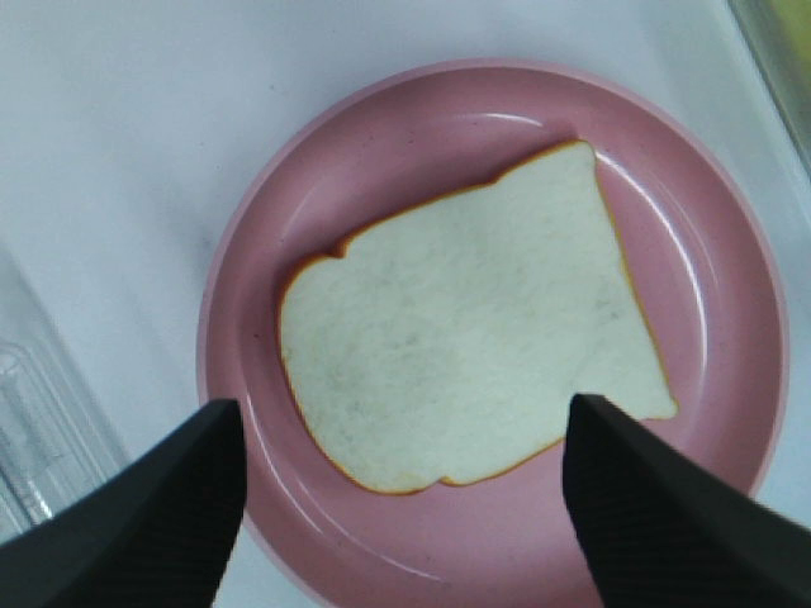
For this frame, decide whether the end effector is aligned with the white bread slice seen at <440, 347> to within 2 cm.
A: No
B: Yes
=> A
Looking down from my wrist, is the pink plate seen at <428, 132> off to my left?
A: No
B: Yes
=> A
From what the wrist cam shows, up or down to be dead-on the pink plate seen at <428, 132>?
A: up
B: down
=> A
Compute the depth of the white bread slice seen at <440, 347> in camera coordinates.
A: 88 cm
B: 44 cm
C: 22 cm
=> C
